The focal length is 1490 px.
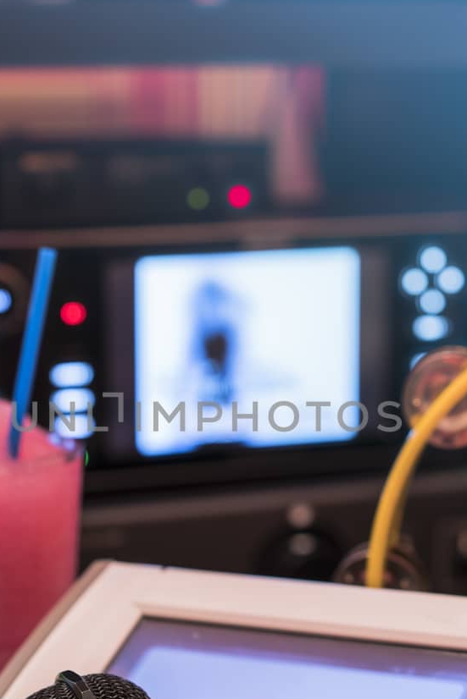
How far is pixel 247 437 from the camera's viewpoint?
179 cm

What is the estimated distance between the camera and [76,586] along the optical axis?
2.77 feet

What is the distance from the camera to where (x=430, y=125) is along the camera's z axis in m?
2.06

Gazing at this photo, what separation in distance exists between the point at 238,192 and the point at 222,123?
633 millimetres

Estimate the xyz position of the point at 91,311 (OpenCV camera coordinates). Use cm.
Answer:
(-16, -4, 169)

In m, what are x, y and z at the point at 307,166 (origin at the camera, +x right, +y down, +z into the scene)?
(0.12, -0.29, 2.36)

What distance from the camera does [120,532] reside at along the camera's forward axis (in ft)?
5.58

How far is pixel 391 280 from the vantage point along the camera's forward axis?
182 cm

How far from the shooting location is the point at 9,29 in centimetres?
158

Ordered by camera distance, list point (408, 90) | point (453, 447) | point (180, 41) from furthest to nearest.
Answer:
point (408, 90) > point (180, 41) > point (453, 447)

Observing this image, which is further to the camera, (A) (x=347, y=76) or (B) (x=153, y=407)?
(A) (x=347, y=76)

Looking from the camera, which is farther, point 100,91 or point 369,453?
point 100,91

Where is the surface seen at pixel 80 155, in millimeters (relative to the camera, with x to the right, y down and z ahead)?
(-174, -222, 1708)

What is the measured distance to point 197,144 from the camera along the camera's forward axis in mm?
1801

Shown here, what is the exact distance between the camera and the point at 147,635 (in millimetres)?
811

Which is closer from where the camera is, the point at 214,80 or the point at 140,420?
the point at 140,420

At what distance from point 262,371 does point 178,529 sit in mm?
210

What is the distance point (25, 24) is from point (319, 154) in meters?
0.79

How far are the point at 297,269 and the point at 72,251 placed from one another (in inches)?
10.6

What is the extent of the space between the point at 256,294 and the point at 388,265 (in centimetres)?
18

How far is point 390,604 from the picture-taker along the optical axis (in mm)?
799

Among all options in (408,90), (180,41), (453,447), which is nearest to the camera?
(453,447)

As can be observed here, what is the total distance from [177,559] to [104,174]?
458 millimetres
